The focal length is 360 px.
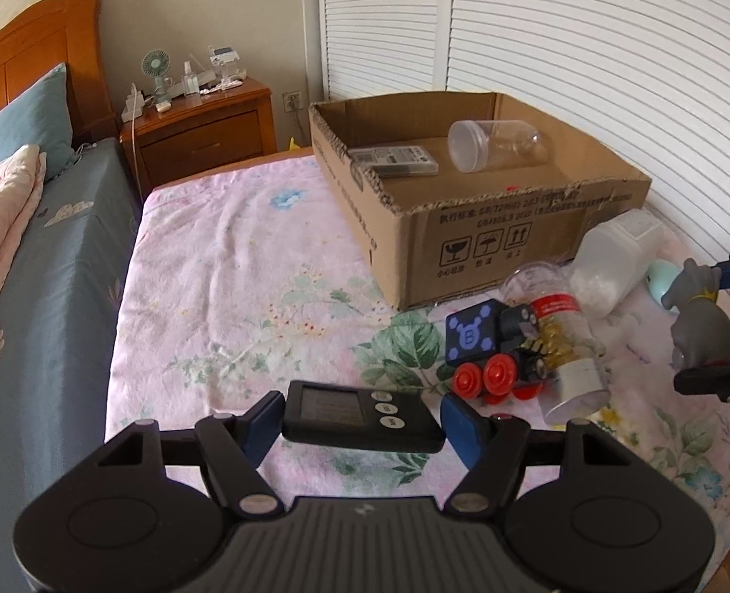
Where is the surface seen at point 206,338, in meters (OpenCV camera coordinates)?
(-0.103, 0.026, 0.217)

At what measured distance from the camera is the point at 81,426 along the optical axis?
0.277 metres

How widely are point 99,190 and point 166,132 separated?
13.14 inches

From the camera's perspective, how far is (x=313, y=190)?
1.119 ft

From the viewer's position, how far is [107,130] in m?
0.843

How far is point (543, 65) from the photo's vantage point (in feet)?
1.598

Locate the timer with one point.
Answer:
(361, 416)

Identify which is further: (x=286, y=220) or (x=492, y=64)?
(x=492, y=64)

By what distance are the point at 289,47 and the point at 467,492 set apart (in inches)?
62.01

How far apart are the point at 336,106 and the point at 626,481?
39.1 cm

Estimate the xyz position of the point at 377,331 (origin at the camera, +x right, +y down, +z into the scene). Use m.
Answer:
(0.007, 0.021, 0.220)

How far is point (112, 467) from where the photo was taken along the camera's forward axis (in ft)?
0.191

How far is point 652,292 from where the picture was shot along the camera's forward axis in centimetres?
23.4

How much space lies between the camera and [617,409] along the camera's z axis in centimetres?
17.3

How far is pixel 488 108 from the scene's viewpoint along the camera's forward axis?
0.402 m

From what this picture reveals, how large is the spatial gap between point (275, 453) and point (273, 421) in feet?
0.179

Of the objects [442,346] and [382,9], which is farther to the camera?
[382,9]

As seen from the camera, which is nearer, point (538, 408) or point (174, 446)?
point (174, 446)
